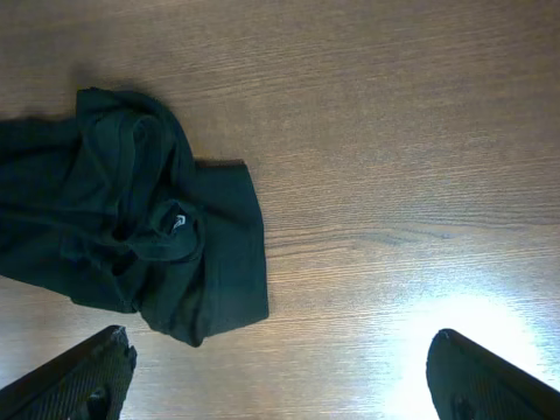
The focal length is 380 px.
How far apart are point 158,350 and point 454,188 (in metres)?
0.366

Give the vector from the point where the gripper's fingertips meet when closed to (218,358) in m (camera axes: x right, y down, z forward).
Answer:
(-0.068, 0.131, 0.327)

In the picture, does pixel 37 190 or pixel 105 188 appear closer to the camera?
pixel 105 188

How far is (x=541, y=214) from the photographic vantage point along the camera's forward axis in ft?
1.250

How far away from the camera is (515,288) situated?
390 millimetres

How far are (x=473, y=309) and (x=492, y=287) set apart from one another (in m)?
0.031

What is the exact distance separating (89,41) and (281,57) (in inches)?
8.19

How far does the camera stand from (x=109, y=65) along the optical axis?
15.81 inches

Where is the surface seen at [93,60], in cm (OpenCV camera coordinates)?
(-20.0, -16.1, 40.2)

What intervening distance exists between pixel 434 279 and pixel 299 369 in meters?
0.175

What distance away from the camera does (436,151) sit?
38.3 centimetres

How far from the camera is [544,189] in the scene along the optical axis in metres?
0.378

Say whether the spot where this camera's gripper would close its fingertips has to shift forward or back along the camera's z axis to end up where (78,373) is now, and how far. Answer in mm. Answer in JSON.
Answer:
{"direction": "back", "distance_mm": 24}

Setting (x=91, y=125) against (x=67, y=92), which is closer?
(x=91, y=125)

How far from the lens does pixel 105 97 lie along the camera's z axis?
367mm

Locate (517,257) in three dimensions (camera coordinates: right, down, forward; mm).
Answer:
(244, 48, 387)

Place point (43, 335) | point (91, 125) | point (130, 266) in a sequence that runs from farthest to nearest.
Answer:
1. point (43, 335)
2. point (130, 266)
3. point (91, 125)

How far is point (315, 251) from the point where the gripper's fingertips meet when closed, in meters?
0.309

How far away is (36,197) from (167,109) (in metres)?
0.168

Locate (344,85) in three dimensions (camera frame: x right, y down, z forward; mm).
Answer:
(66, -127, 385)

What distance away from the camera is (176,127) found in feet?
1.240

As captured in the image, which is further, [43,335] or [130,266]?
[43,335]

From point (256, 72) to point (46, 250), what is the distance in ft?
0.957

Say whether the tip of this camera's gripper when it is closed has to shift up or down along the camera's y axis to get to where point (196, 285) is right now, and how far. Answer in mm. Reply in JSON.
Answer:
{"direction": "down", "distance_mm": 40}

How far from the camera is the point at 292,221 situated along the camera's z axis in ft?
1.315

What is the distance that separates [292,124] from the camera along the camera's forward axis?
392mm

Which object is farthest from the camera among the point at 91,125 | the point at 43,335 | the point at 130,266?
the point at 43,335
